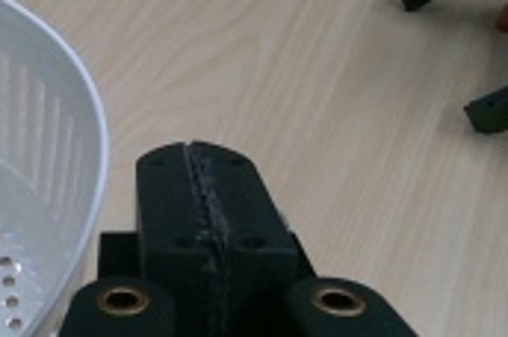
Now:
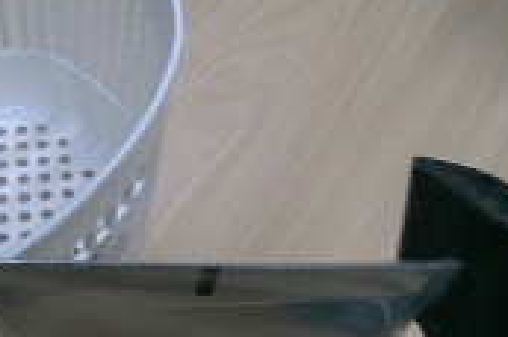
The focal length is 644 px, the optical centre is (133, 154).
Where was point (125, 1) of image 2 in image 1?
[41, 94]
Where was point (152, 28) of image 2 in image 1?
[72, 126]
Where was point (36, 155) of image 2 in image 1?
out of view
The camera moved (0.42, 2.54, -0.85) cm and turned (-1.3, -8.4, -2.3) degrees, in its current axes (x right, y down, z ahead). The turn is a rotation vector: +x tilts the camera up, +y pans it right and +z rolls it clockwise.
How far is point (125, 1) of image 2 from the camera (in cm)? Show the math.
Same point in image 1: (41, 94)
Lens distortion: small
With the camera's turn undone = (41, 94) rotated by (1.3, 8.4, 2.3) degrees = (139, 78)
Parallax in y = 78 - 1 = 77 px
Pixels from centre = 78 - 154 = -76 px
Depth = (focal length × move down - pixels from centre × move ahead) / parallax = (644 × 2.54 - (-76) × (-0.85)) / 77 = (1635.76 - 64.6) / 77 = 1571.16 / 77 = 20.4 cm
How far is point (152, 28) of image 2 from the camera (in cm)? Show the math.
Same point in image 1: (72, 126)
Lens distortion: small
With the camera's turn undone = (72, 126) rotated by (1.3, 8.4, 2.3) degrees = (168, 111)
Parallax in y = 111 - 28 = 83 px
Pixels from centre = 111 - 154 = -43 px
Depth = (focal length × move down - pixels from centre × move ahead) / parallax = (644 × 2.54 - (-43) × (-0.85)) / 83 = (1635.76 - 36.55) / 83 = 1599.21 / 83 = 19.3 cm
